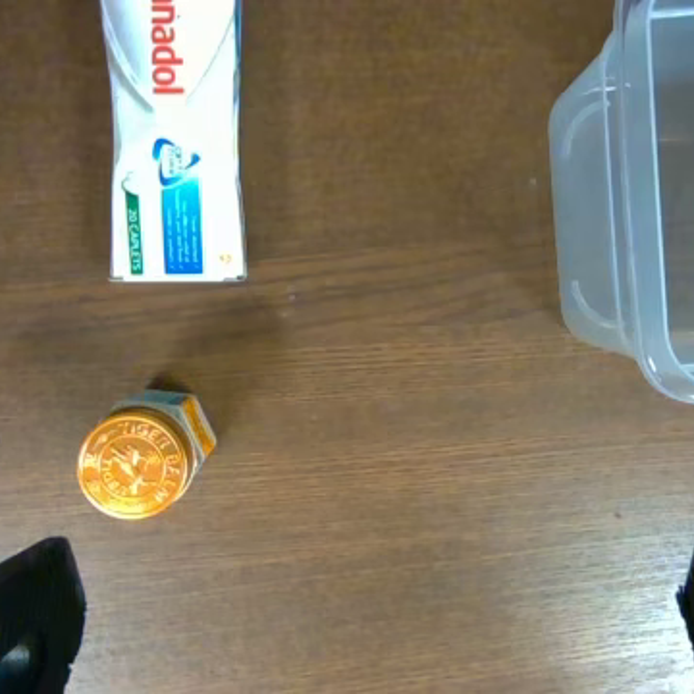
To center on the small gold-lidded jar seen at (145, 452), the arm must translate left.
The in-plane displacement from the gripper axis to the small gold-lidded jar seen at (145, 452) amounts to 9 cm to the left and 6 cm down.
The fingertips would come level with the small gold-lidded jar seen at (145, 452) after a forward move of 11 cm.
